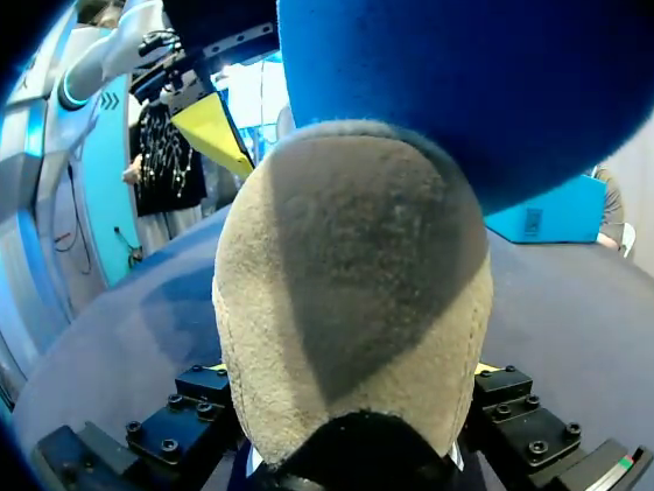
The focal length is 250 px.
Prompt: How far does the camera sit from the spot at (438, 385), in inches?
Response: 1.9 in.

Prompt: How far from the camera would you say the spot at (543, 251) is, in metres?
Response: 0.275 m.

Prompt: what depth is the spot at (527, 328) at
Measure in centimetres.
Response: 14.2 cm.

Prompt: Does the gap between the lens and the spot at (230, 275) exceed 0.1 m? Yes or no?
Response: No.

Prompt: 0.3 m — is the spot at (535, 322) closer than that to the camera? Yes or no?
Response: Yes.

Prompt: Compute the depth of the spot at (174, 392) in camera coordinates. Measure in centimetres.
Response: 11.9 cm.

